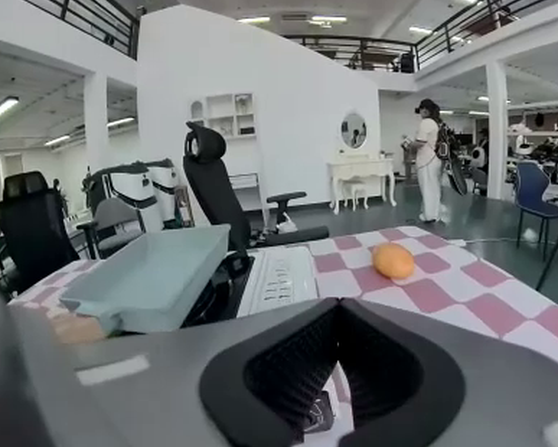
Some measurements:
Prompt: How far does the point at (279,172) lie from the point of view of this shot?
A: 11.2 feet
B: 5.7 feet
Response: A

Prompt: distance from camera to the point at (463,58)?
A: 4.6 feet
B: 7.4 feet
Response: B

Prompt: Could you tell me how far apart the point at (379,172) and the point at (385,134) really are?
A: 10.1 feet
B: 21.7 feet
Response: A

Prompt: depth from camera for the point at (385,134)
A: 9.5 feet
B: 17.0 feet
C: 30.4 feet
Response: B

Prompt: For this image, is the camera closer to the point at (286,88) or not, when compared with the point at (525,322)?
A: Yes
B: No
Response: B

Prompt: Please give distance of the point at (279,172) from the point at (463,58).
A: 34.1 feet
B: 55.6 feet
C: 12.9 feet
D: 21.0 feet
Response: C

Prompt: Distance of the point at (358,121) from the lens?
A: 6.5 feet
B: 10.3 feet
Response: B

